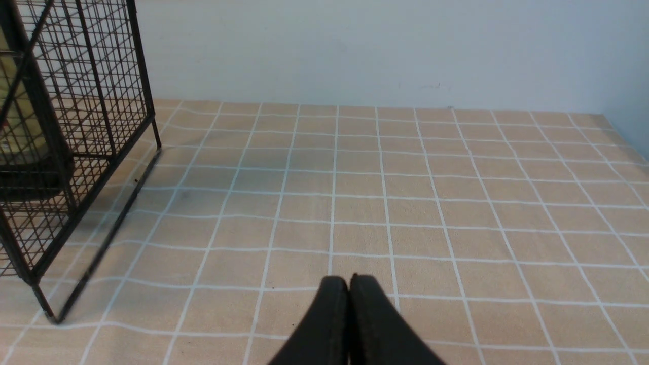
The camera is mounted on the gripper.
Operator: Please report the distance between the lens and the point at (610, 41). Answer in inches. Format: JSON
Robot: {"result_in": 21}
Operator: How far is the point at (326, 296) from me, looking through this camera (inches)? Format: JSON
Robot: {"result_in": 4}
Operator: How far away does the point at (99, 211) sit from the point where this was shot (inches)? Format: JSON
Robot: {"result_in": 16}
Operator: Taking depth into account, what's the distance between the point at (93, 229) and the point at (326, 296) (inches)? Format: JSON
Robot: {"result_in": 13}
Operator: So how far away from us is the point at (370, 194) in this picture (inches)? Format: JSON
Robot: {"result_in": 17}
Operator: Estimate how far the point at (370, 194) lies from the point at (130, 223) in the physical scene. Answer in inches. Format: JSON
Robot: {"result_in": 8}
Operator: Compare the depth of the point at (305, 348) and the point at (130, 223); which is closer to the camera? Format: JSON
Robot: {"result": "point at (305, 348)"}
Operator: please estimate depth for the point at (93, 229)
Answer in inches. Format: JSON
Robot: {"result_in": 15}
